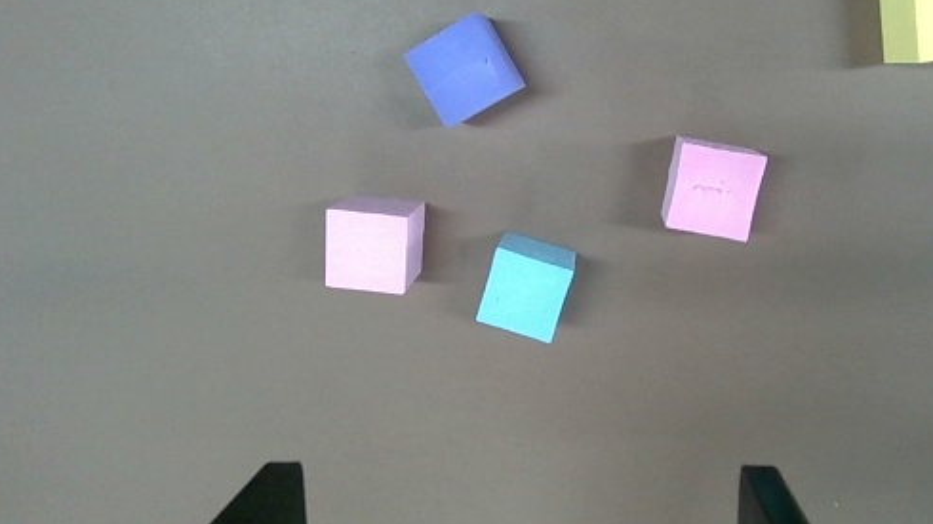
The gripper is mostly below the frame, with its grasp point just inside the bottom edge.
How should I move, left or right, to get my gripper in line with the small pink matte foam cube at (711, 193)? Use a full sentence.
From the hand's current position, the small pink matte foam cube at (711, 193) is to the right.
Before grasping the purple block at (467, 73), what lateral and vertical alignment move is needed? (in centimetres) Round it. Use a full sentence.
Before approaching the purple block at (467, 73), the arm must first move 6 cm left and 14 cm up.
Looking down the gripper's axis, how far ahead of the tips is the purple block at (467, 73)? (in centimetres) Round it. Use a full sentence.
Along where the gripper points, the separation between its tips and the purple block at (467, 73) is 37 cm.
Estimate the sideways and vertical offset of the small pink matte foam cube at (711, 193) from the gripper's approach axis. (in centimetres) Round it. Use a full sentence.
To line the gripper up with the small pink matte foam cube at (711, 193) in its own frame, it should move 11 cm right and 6 cm up.
